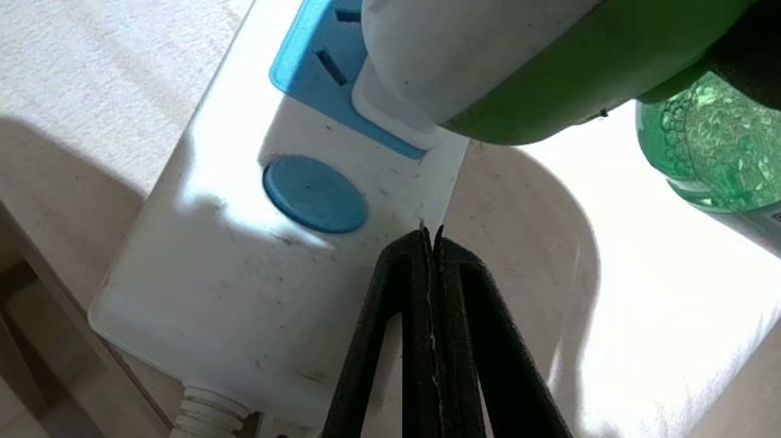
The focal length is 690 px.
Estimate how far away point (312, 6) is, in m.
0.143
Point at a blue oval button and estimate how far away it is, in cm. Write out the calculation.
Position in the image: (315, 195)
Edges: (265, 169), (365, 219)
Size in the image = √((365 - 265)² + (219 - 169)²) = 112 px
True size ≈ 2.1 cm
Depth = focal length · true size / size in the image = 690 · 2.1 / 112 = 12.9 cm
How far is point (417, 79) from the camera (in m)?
0.097
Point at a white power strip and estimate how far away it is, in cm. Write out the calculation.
Position in the image: (230, 299)
Edges: (198, 109), (416, 226)
Size in the image = √((416 - 198)² + (226 - 109)²) = 247 px
True size ≈ 4.8 cm
Depth = focal length · true size / size in the image = 690 · 4.8 / 247 = 13.4 cm
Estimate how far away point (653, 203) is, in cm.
22.0
